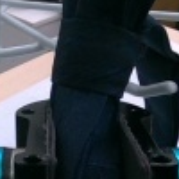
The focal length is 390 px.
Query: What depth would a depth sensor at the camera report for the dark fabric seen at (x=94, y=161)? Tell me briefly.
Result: Estimated at 93 mm.
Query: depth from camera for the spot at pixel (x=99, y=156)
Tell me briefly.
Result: Its depth is about 94 mm.
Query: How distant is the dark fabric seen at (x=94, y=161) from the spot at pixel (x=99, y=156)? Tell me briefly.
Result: They're about 2 mm apart.
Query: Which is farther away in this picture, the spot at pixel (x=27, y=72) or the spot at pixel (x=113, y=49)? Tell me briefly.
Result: the spot at pixel (x=27, y=72)
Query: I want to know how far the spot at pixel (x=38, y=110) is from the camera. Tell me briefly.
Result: The spot at pixel (x=38, y=110) sits about 106 mm away.
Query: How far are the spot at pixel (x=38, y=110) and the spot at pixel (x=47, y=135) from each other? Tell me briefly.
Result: Around 18 mm.
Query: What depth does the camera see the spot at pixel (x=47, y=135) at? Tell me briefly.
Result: I'd estimate 90 mm.
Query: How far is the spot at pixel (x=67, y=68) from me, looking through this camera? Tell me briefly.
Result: About 96 mm from the camera.
